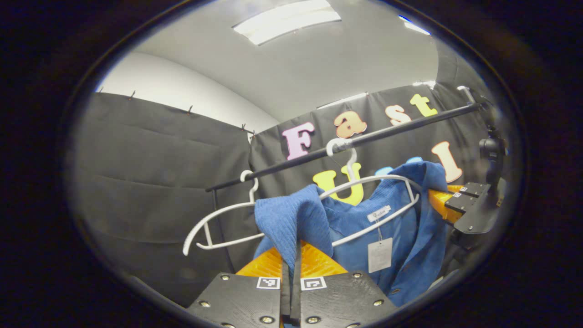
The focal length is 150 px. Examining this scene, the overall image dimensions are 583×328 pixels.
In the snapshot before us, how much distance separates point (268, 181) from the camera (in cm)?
112.7

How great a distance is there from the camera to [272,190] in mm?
1094

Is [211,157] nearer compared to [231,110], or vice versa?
[211,157]

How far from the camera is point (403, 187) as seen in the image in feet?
0.782

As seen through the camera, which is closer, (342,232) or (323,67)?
(342,232)

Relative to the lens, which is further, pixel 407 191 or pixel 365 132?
pixel 365 132

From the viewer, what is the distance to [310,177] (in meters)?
0.998

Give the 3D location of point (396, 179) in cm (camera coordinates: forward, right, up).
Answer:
(25.4, 22.8, -3.4)

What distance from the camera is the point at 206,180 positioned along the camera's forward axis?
913mm

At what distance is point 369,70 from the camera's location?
1.628 meters

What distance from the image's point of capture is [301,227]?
0.150 m

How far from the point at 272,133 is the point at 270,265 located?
1.322 m

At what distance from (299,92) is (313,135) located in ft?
5.311

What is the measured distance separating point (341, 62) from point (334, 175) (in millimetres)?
2040

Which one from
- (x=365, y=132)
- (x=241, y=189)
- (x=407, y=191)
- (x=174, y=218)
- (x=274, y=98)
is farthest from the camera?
(x=274, y=98)

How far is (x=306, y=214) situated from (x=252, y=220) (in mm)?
1042

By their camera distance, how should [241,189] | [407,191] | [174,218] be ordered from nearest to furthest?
[407,191], [174,218], [241,189]

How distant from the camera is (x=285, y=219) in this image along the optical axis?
13.2 centimetres

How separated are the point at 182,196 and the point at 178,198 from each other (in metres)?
0.036

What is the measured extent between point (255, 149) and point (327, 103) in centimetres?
195.2

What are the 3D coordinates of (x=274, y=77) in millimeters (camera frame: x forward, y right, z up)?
(1853, -251, 1540)

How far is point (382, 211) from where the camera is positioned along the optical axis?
0.785ft

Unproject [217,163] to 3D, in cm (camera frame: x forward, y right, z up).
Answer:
(104.6, -57.7, 2.2)
